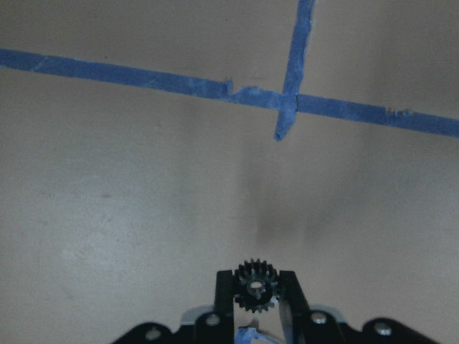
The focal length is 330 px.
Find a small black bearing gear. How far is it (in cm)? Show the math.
Position in the image: (255, 277)
Edge pixels: (256, 259), (256, 310)
Size in the image = 310 - 259 = 51 px
Real size: about 2.2 cm
Distance = focal length * real size / size in the image = 330 * 2.2 / 51 = 14.2 cm
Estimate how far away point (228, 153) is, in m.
0.193
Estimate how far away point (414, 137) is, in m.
0.193
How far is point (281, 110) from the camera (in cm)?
19.0
